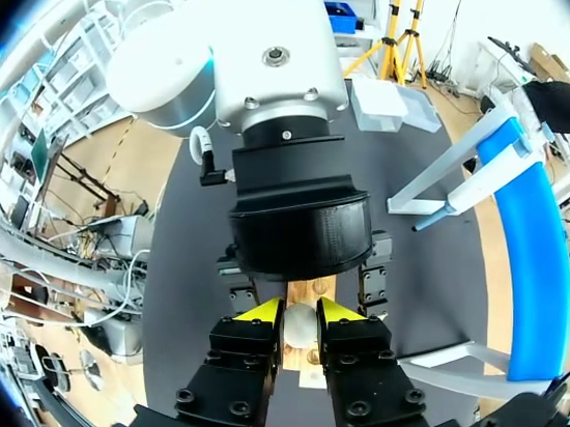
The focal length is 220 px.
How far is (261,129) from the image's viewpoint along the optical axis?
5.03 inches

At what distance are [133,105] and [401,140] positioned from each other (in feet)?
1.62

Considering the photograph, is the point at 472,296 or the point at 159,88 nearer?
the point at 159,88

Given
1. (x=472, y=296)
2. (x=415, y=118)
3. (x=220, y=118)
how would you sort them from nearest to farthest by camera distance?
1. (x=220, y=118)
2. (x=472, y=296)
3. (x=415, y=118)

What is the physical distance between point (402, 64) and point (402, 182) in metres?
1.74

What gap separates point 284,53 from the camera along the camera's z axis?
102 mm

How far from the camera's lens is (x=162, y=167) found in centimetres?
152.5

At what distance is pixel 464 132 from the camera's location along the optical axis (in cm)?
132.6

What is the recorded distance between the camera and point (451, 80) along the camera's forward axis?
1.58 meters

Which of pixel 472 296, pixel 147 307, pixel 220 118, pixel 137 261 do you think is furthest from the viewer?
pixel 137 261

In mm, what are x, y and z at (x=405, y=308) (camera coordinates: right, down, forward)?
(197, 156, 296)

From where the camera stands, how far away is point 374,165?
409mm

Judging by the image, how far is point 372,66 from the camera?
158.7 cm

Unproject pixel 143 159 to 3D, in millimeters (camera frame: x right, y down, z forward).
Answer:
(-1268, -488, 1613)

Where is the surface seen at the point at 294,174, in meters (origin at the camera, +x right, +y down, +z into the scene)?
(0.005, -0.022, 0.121)

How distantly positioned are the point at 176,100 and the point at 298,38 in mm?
120

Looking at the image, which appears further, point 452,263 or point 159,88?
point 452,263

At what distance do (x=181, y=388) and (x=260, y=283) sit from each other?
27.6 cm

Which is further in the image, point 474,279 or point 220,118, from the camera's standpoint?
point 474,279

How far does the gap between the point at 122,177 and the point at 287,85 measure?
83.16 inches

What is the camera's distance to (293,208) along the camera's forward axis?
0.251 ft

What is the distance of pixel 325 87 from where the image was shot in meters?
0.11

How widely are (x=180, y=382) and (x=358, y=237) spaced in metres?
0.43
